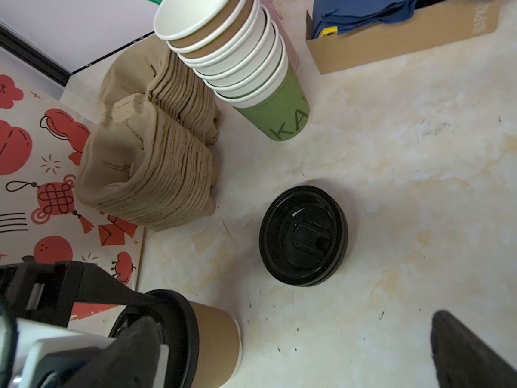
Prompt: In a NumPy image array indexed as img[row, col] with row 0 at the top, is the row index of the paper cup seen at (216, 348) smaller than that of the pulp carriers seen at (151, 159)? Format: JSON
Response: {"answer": "no"}

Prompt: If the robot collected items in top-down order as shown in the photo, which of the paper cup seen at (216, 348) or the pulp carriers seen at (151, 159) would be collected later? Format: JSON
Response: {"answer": "the paper cup"}

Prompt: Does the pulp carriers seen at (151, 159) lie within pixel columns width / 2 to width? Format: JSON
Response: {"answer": "no"}

